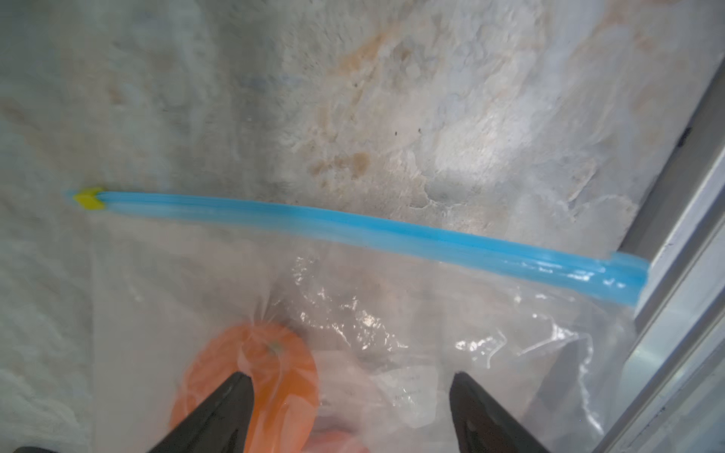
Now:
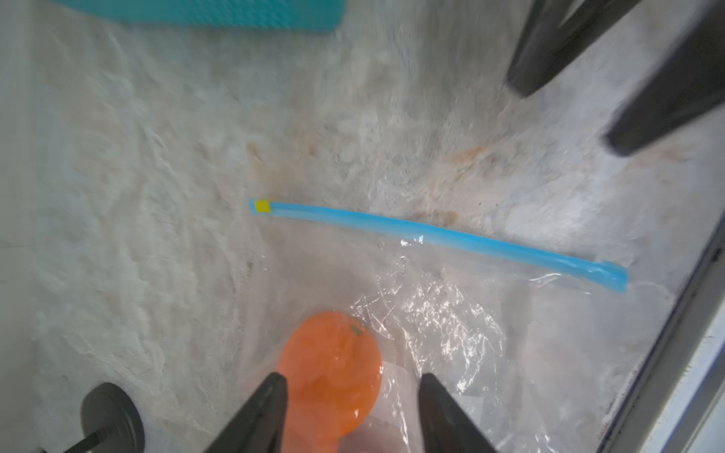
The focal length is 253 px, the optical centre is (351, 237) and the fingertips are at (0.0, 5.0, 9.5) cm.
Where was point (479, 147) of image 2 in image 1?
[379, 35]
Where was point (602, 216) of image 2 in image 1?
[560, 118]
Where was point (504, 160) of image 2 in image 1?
[420, 52]
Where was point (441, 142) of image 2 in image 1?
[317, 36]
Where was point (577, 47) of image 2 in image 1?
out of view
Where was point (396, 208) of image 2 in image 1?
[281, 166]
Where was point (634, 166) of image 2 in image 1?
[606, 25]
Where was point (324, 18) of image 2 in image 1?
out of view
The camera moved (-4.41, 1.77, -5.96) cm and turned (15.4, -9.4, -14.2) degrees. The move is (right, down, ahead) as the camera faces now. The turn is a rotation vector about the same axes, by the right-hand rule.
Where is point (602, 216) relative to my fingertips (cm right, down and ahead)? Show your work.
Same point in image 1: (560, 118)
Lens distortion: small
Without the rotation = (560, 118) rotated by (-15.4, 9.4, 14.2) degrees = (642, 244)
Parallax in x = 642 - 602 = 40 px
Pixels from centre = 642 - 351 = 291 px
Depth = (focal length * move right - pixels from centre * move ahead) / parallax = (253 * (-4.41) - 291 * (-5.96)) / 40 = (-1115.73 - (-1734.36)) / 40 = 618.63 / 40 = 15.5 cm
Right of the camera = (x - centre x) * depth / focal length = (602 - 351) * 15.5 / 253 = 15.4 cm
Down from the camera = (y - centre y) * depth / focal length = (216 - 237) * 15.5 / 253 = -1.3 cm
Offset = (right, down, depth) - fingertips = (15.4, -1.3, 15.5) - (0.0, 5.0, 9.5) = (15.4, -6.3, 6.0) cm
Would closing now pinch that exact spot? no
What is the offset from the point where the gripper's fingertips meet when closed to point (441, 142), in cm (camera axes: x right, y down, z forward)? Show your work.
Same point in image 1: (317, 36)
Lens distortion: small
Without the rotation = (317, 36) rotated by (-15.4, 9.4, 14.2) degrees = (396, 131)
Parallax in x = 396 - 441 = -45 px
Pixels from centre = 396 - 351 = 45 px
Depth = (focal length * move right - pixels from centre * move ahead) / parallax = (253 * (-4.41) - 45 * (-5.96)) / (-45) = (-1115.73 - (-268.2)) / (-45) = -847.53 / (-45) = 18.8 cm
Right of the camera ≈ 6.7 cm
Down from the camera ≈ -6.7 cm
Offset = (right, down, depth) - fingertips = (6.7, -6.7, 18.8) - (0.0, 5.0, 9.5) = (6.7, -11.7, 9.3) cm
Would closing now pinch that exact spot? no
